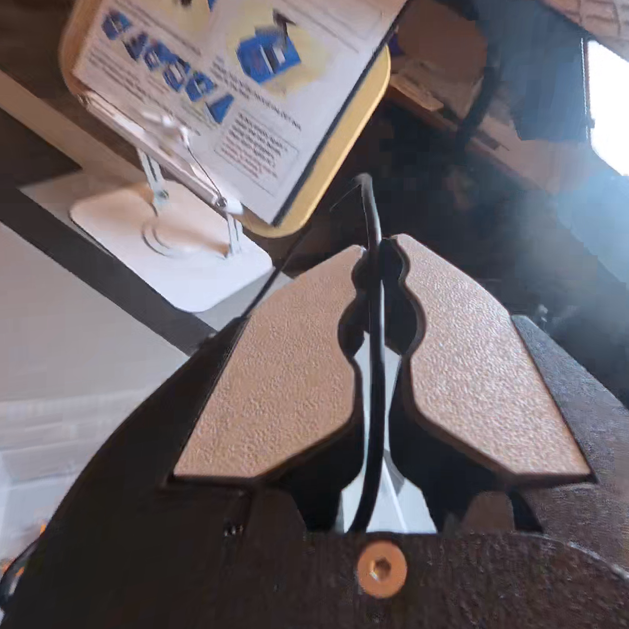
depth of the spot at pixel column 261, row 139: 17 inches
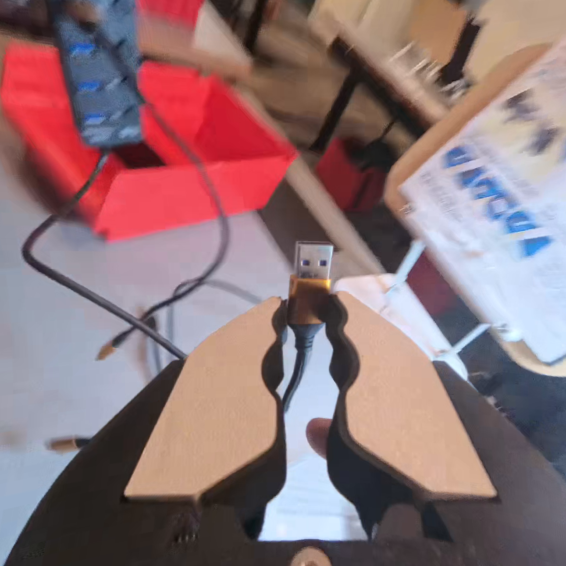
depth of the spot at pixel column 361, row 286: 23 inches
